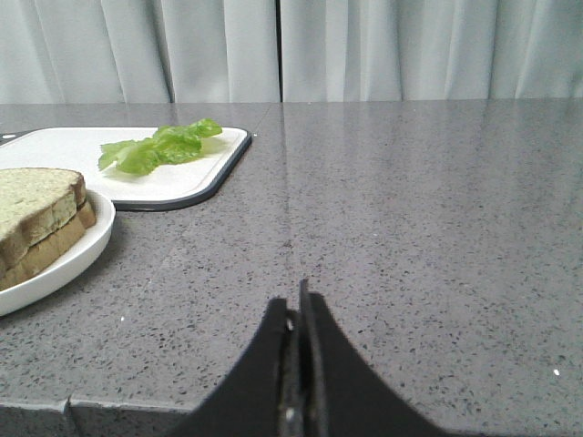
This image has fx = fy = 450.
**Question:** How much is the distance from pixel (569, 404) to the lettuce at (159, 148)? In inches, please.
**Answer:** 16.5

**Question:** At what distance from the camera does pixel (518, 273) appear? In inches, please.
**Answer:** 11.1

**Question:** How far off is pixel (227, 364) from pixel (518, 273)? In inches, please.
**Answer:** 7.4

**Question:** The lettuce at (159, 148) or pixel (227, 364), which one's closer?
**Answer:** pixel (227, 364)

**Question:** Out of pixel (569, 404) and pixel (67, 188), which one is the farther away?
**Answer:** pixel (67, 188)

